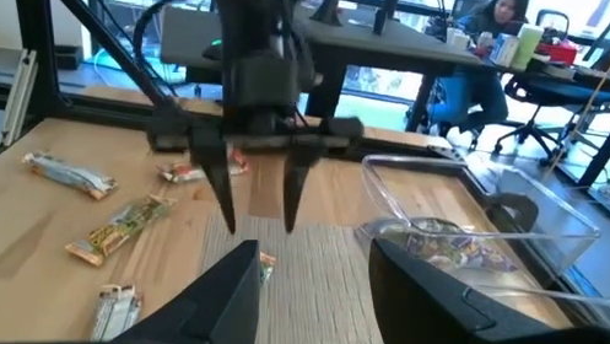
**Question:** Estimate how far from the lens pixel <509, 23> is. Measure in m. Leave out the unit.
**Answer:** 2.49

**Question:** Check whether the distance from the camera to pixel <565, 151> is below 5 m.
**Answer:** yes

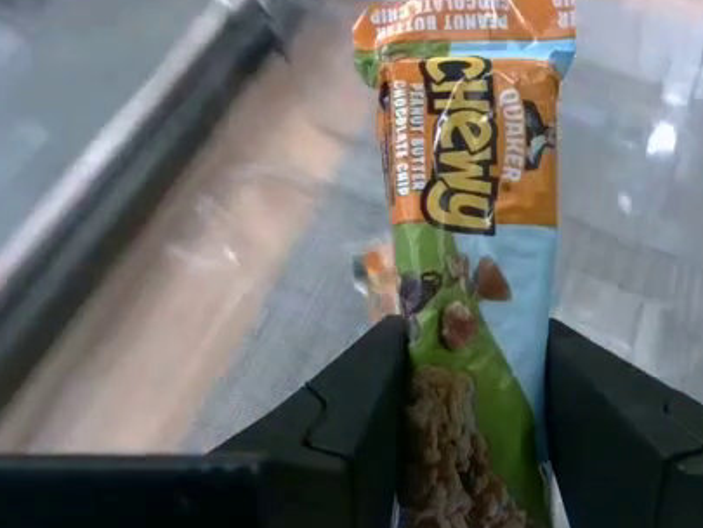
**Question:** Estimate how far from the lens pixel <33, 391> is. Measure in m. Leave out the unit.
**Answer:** 0.21

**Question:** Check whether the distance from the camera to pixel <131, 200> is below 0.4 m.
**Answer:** yes

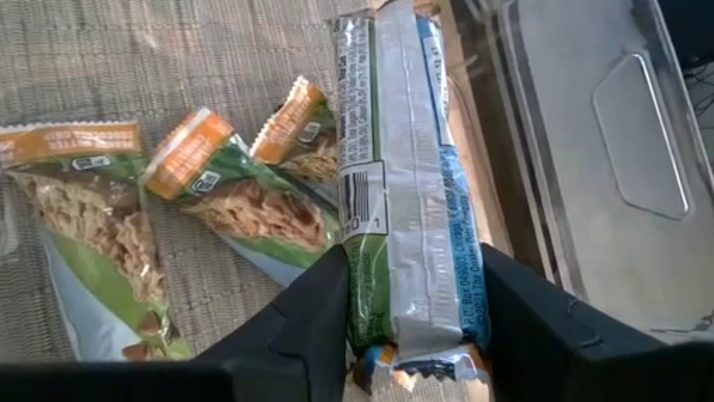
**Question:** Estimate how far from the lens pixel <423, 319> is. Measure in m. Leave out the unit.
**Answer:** 0.08

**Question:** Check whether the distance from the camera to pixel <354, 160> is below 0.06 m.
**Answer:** no

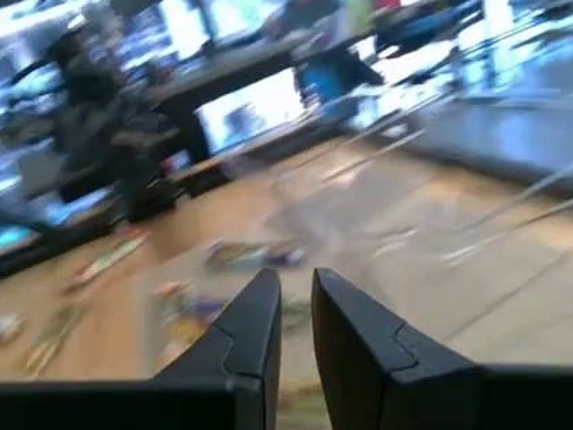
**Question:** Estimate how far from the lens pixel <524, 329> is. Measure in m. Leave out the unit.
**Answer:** 0.32

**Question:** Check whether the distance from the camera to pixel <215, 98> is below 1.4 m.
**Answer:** yes

